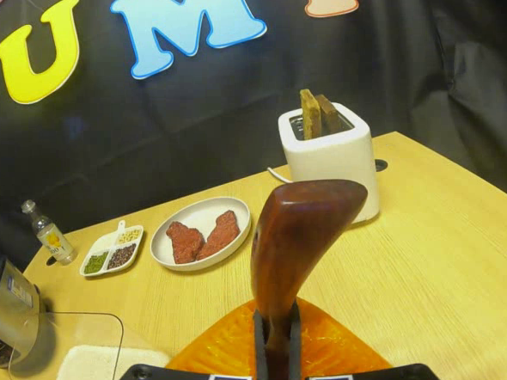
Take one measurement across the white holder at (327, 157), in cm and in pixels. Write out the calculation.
Physical span ~ 10.8 cm
Edge pixels: (290, 171), (374, 158)
Span in the image = sqrt((374 - 290)**2 + (171 - 158)**2) = 85 px
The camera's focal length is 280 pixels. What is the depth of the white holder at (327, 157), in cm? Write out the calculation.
Distance from the camera = focal length * physical span / span in the image = 280 * 10.8 / 85 = 35.6 cm
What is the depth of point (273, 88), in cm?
64.8
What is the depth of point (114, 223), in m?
0.649
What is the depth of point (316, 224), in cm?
8.2
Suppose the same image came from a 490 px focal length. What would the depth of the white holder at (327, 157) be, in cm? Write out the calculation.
Distance from the camera = focal length * physical span / span in the image = 490 * 10.8 / 85 = 62.3 cm
